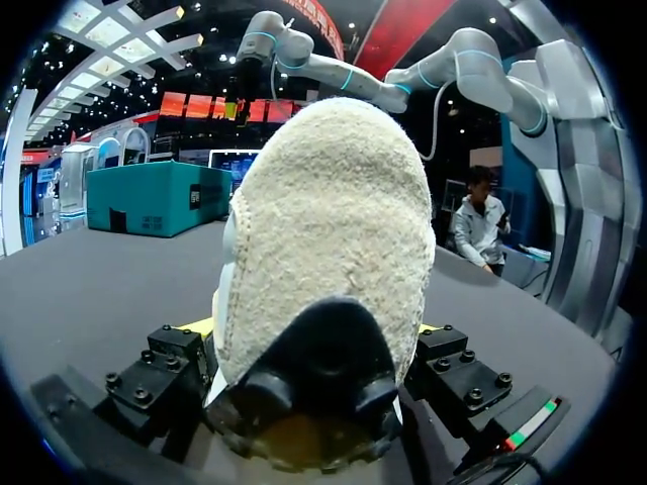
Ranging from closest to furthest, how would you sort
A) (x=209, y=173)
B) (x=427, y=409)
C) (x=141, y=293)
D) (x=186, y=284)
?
(x=427, y=409) → (x=141, y=293) → (x=186, y=284) → (x=209, y=173)

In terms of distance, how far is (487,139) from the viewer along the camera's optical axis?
3049 mm

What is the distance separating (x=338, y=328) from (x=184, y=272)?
0.749 feet

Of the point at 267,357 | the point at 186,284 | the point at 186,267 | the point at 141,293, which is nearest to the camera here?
the point at 267,357

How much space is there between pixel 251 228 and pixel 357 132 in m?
0.038

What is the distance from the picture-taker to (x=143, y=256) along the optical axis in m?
0.229

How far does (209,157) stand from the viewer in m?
4.432

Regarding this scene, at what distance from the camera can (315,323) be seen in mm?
47

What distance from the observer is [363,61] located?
2863 mm

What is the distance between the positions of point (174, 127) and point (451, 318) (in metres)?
6.220

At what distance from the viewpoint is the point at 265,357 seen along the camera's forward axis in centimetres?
4.7

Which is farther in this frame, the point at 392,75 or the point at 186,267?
the point at 392,75

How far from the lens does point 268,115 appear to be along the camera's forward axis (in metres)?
4.543

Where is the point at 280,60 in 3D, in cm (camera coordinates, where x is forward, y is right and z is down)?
(47.7, -11.3, -56.4)

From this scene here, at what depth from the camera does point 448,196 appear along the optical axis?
2.072 m

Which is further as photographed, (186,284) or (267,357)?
(186,284)

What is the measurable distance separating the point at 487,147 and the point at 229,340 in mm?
5182

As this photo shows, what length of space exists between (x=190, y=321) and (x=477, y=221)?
5.963ft

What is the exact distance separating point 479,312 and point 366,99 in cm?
74.0

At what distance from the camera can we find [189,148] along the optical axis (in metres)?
4.306

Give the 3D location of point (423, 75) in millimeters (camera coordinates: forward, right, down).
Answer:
(421, 308, -485)

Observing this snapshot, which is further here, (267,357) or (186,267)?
(186,267)

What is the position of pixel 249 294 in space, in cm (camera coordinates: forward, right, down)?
(5.0, -1.7, 1.3)
